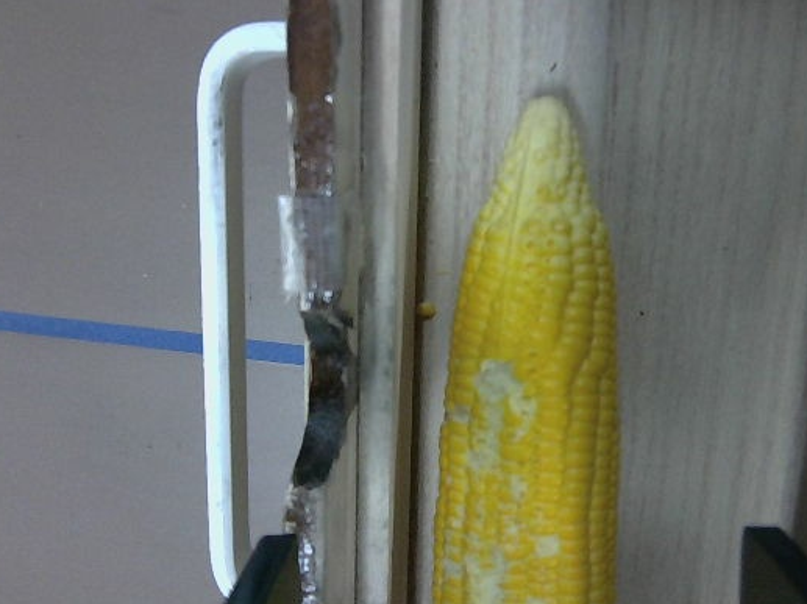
The white handle near [258, 42] is how far from the camera (cm)?
Answer: The camera is 18.2 cm from the white handle near [258, 42].
How far forward is the corn near [525, 525], measured from the fingertips along where the gripper points (cm)?
Answer: 2.2 cm in the pointing direction.
Relative to the gripper, how far over to the left or right is the white handle near [258, 42] (cm)?
Answer: Close to 6.3 cm left.
According to the camera on the gripper, do we move up or down to point at the white handle near [258, 42]?
Answer: Move the hand up.
My fingers vs the corn near [525, 525]: how far apart, left to right (cm)?
Answer: 0.4 cm right, approximately.
